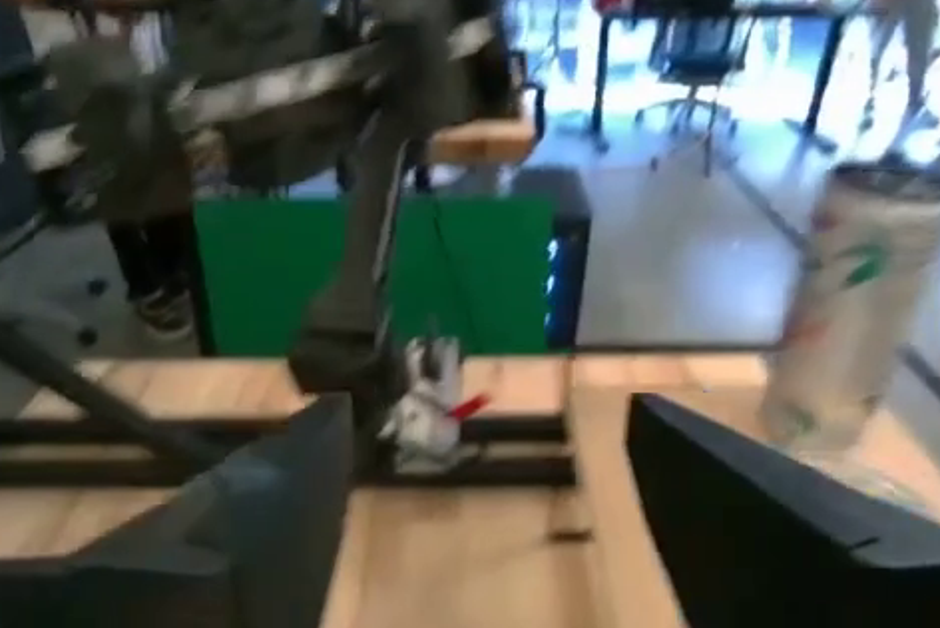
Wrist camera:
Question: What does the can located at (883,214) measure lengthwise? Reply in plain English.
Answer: I make the can located at (883,214) about 15.7 cm.

